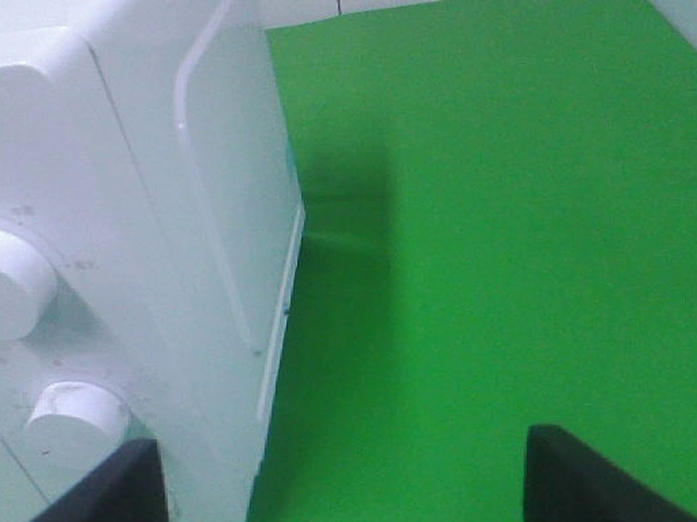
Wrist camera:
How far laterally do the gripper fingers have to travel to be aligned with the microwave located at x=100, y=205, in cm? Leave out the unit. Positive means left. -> +7.0
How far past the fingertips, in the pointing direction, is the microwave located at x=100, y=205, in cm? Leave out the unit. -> 11.0
